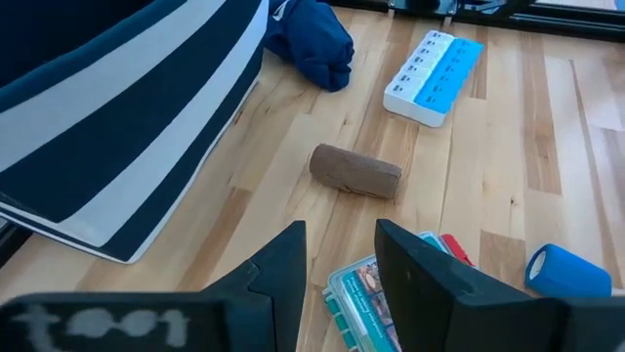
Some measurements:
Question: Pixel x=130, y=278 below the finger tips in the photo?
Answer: yes

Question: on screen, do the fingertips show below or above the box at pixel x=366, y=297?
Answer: above

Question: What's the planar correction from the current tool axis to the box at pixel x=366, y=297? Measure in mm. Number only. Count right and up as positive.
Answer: [+34, -131]

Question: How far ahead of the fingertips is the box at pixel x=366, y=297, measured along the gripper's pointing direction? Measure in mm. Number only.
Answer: 123

